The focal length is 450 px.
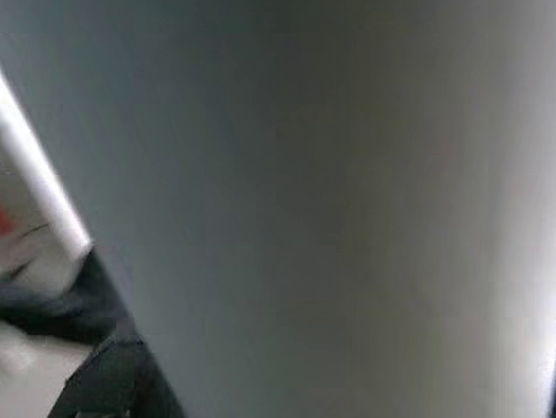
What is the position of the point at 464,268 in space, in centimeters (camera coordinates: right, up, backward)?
(1.9, -0.6, -4.6)

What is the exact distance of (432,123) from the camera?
3.9cm

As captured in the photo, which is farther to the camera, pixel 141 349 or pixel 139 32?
pixel 141 349

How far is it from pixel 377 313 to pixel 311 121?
0.86 inches

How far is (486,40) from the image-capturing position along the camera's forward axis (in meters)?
0.038

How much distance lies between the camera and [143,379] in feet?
0.216

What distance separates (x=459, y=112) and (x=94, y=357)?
0.065m

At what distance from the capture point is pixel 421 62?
37 mm

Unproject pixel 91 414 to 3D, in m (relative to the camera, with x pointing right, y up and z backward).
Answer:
(-0.026, -0.029, -0.061)

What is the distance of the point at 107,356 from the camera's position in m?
0.071

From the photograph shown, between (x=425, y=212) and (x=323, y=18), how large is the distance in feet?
0.065

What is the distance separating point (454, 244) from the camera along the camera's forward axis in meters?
0.045

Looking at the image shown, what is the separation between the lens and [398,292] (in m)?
0.046

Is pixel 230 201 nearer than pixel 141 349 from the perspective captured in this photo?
Yes

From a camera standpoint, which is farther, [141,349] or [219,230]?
[141,349]

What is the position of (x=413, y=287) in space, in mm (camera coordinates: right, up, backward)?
(14, -8, -46)

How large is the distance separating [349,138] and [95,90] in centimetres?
2.4

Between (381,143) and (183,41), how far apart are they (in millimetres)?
19

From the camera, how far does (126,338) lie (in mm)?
74

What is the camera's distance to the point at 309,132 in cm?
3.9
